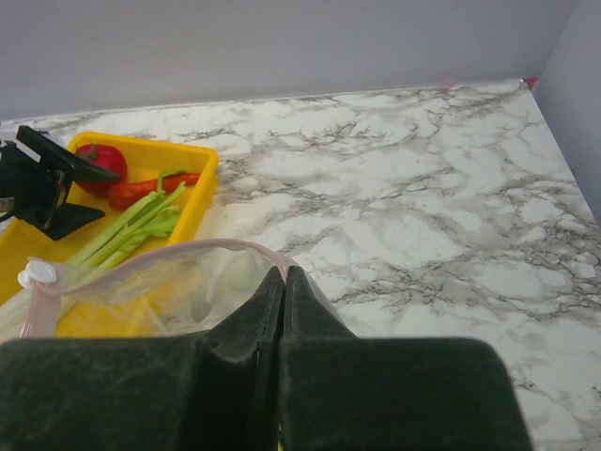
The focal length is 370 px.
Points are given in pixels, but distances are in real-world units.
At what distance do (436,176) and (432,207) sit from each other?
0.192 ft

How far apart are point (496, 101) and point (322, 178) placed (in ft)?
1.13

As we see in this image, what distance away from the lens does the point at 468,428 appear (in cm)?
2.9

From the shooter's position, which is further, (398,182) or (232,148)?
(232,148)

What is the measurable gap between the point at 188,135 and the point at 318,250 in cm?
32.6

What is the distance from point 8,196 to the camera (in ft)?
1.35

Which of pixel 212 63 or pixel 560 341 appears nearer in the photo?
pixel 560 341

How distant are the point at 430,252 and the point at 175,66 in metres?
0.52

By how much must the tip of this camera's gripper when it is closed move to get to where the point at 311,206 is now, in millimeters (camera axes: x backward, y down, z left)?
(-404, -51, -19)

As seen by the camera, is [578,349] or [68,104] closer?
[578,349]

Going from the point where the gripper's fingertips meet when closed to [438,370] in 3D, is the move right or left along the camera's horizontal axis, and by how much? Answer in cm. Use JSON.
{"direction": "right", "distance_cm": 1.8}

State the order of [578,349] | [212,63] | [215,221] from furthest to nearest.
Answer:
1. [212,63]
2. [215,221]
3. [578,349]

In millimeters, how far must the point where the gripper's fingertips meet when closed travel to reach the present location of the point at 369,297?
345

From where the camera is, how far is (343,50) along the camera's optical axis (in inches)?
24.31

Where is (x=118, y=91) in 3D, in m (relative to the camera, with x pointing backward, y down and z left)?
(-0.675, -0.251, 0.340)

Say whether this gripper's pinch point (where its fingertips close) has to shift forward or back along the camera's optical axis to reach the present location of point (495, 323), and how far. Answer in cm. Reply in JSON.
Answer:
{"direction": "forward", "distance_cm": 29.5}

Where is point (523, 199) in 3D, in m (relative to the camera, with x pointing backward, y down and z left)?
(-0.531, -0.040, -0.320)

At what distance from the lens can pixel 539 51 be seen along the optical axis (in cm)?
62.8

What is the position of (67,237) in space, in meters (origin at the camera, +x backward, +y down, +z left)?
(-0.544, 0.015, 0.351)

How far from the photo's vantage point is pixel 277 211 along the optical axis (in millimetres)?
552

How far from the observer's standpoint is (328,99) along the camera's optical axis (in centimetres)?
67.2

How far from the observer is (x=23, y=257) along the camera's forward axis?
509 millimetres

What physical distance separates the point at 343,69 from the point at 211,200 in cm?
32.8

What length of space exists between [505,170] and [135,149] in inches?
22.56

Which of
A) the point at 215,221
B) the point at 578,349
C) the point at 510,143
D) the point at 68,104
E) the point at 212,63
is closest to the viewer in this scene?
the point at 578,349

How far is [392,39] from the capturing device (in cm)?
60.3

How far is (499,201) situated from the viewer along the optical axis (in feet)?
1.75
